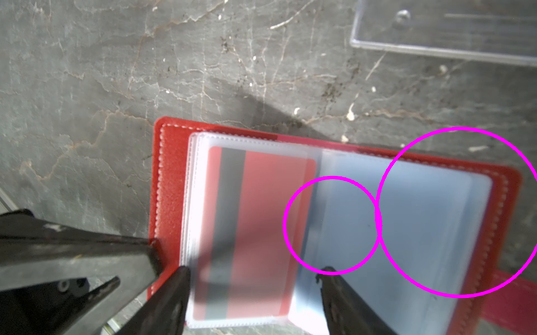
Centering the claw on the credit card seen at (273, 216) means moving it one centimetre to the right and three centimetres up.
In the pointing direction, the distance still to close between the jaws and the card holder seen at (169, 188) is one centimetre.
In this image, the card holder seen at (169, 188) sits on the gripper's left.
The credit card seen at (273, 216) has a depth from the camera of eight centimetres.
